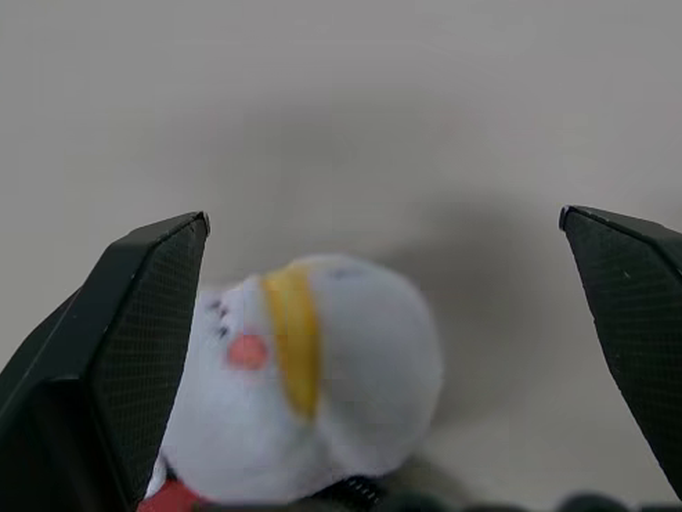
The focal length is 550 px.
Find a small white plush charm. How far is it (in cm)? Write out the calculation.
Pixel: (311, 379)
Opposite edges: (264, 275), (326, 485)
Span in pixels = √((326 - 264)² + (485 - 275)²) = 219 px
Physical span ≈ 5.0 cm
Depth = focal length × physical span / span in pixels = 550 × 5.0 / 219 = 12.6 cm
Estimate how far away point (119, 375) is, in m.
0.065
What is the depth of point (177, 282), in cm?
8.8
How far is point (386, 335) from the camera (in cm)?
12.6
